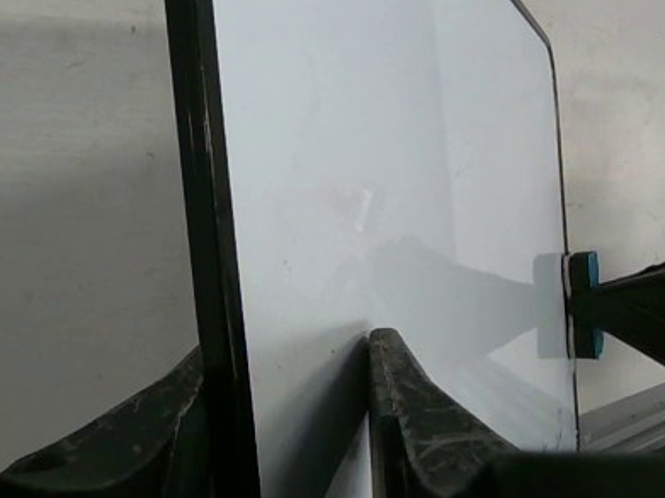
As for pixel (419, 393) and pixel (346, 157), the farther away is pixel (346, 157).
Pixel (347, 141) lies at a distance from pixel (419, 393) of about 6.2 centimeters.
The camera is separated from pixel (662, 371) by 56.2 centimeters.
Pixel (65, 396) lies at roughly 27.3 centimeters from the camera.
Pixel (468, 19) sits 24.9 centimeters from the camera.
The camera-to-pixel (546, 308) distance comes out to 38.1 centimeters.
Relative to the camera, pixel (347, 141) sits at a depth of 14.3 centimeters.
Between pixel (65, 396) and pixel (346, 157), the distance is 19.1 centimeters.
